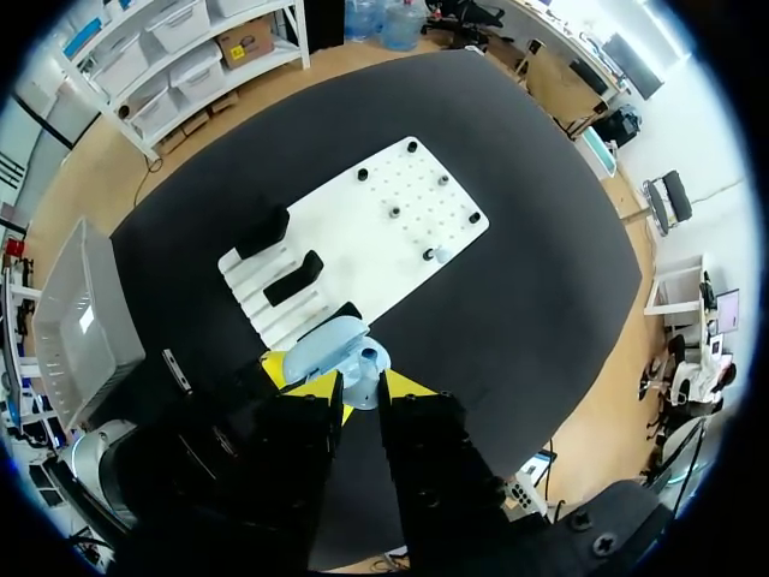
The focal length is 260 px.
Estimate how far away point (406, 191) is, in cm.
28.7
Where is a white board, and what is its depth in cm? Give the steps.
Position in the image: (373, 249)
Endpoints: (311, 192), (394, 305)
Size in pixels = √((394 − 311)² + (305 − 192)²) = 140 px
True size ≈ 15.8 cm
Distance = focal length × true size / size in pixels = 260 × 15.8 / 140 = 29.3 cm
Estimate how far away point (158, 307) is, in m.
0.25
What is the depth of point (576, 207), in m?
0.32
